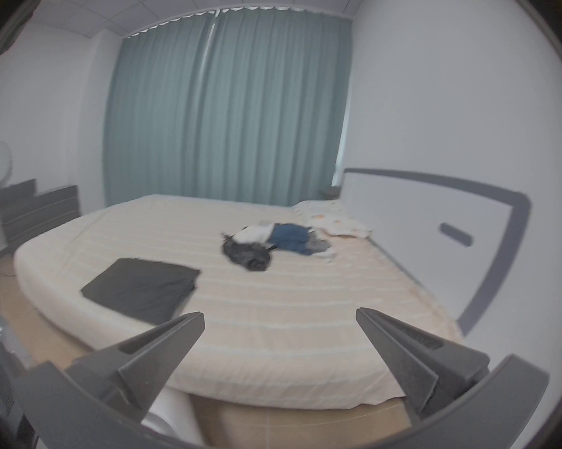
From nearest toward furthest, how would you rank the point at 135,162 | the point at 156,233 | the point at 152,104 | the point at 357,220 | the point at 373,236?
1. the point at 156,233
2. the point at 373,236
3. the point at 357,220
4. the point at 152,104
5. the point at 135,162

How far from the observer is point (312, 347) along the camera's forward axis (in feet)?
1.06

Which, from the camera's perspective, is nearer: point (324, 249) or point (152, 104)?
point (324, 249)

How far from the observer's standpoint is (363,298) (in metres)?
0.50

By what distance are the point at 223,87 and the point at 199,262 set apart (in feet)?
6.33

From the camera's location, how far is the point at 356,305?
18.26 inches

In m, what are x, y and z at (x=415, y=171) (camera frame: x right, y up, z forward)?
(0.651, 0.260, 0.658)

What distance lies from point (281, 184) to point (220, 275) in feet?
4.94

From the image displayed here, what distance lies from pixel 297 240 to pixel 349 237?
1.508 ft

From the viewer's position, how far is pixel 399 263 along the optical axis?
0.70 m

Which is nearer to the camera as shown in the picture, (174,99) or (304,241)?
(304,241)

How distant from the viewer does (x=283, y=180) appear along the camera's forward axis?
1.87 meters

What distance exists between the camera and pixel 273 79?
1.47 meters

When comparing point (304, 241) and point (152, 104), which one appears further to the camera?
point (152, 104)

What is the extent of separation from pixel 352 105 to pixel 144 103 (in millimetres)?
2483

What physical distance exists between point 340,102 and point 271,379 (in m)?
2.23

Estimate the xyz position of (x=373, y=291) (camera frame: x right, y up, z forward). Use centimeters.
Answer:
(33.7, -23.9, 53.5)

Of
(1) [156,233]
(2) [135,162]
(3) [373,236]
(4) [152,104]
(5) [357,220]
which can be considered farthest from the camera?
(2) [135,162]

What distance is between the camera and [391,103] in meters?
0.82

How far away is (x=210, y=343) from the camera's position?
29.6cm

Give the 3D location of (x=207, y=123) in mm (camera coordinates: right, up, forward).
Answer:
(-820, 1144, 1626)

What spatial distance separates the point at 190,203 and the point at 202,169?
666 millimetres

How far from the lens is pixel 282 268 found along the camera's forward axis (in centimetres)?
62.5
